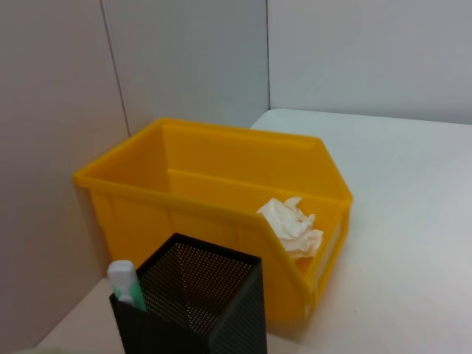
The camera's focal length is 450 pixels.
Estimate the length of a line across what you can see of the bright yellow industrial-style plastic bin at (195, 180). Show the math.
Actual span ≈ 23.7 cm
Opposite edges: (105, 155), (340, 248)
Apparent span = √((340 − 105)² + (248 − 155)²) = 253 px
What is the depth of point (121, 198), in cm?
38.4
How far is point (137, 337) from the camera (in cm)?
27.9
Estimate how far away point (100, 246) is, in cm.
44.2
